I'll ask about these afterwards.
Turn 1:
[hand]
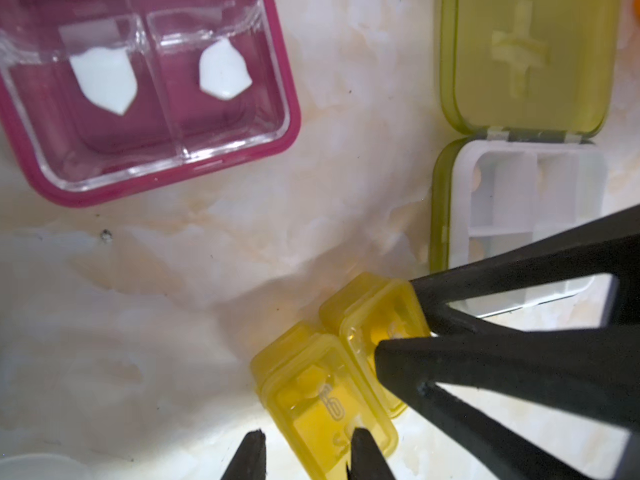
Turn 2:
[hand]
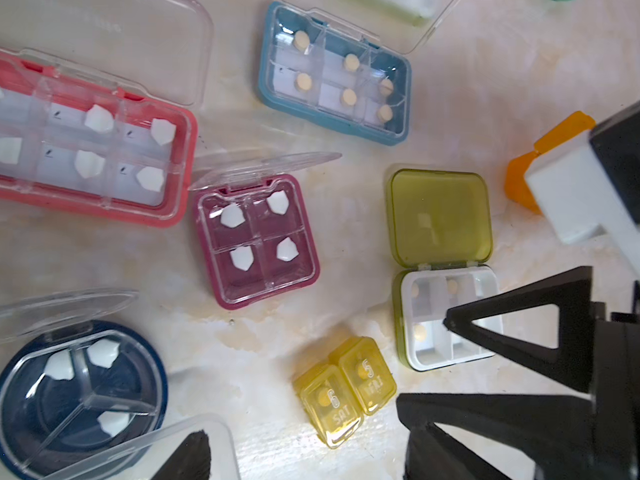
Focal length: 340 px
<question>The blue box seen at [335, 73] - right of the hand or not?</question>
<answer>Yes.</answer>
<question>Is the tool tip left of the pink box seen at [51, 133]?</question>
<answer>No.</answer>
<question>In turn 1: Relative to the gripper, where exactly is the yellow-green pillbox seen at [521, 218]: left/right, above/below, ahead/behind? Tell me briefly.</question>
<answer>Shift 4 inches right, 2 inches up and 3 inches forward.</answer>
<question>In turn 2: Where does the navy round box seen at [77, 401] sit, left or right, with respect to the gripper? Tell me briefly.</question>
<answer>That's left.</answer>
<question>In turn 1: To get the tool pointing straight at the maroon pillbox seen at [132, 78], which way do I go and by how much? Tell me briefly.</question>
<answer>The offset is 2 inches left and 4 inches up.</answer>
